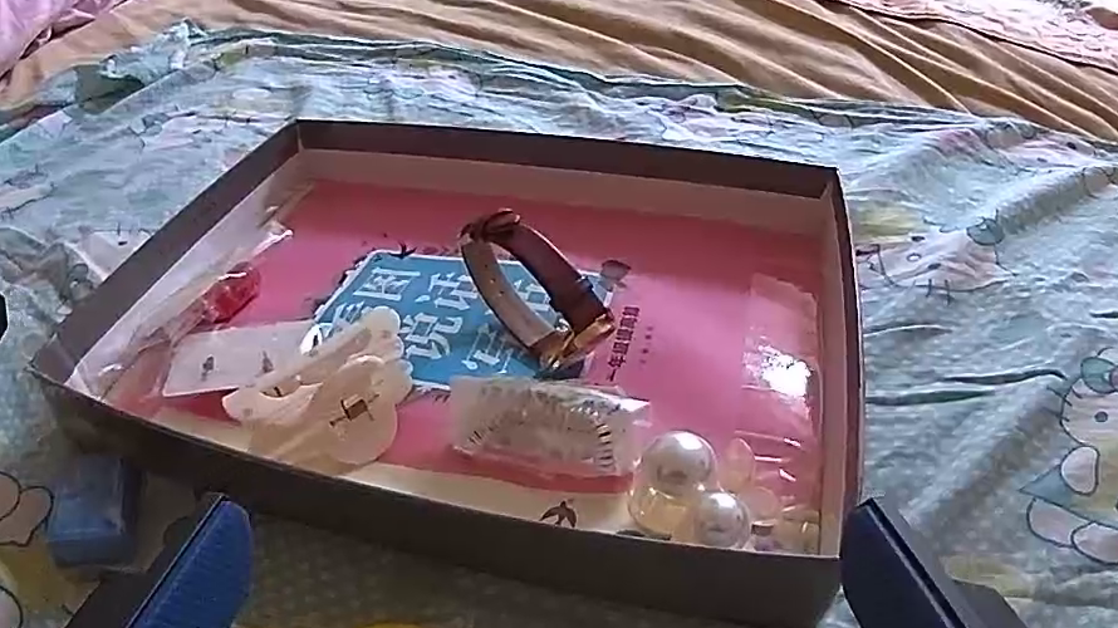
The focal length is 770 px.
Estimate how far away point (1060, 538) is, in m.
0.22
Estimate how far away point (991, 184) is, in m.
0.40
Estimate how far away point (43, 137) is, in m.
0.53
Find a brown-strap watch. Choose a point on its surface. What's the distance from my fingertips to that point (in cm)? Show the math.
Where the fingertips would meet: pixel (552, 509), depth ≈ 12.9 cm
Brown-strap watch: pixel (584, 318), depth ≈ 27.8 cm
Ahead = object depth - fingertip depth = 27.8 - 12.9 = 14.9 cm
Right of the fingertips ≈ 1.3 cm
Down from the fingertips ≈ -2.9 cm
Distance = sqrt(ahead^2 + right^2 + down^2) = sqrt(14.9^2 + 1.3^2 + (-2.9)^2) = 15.2 cm
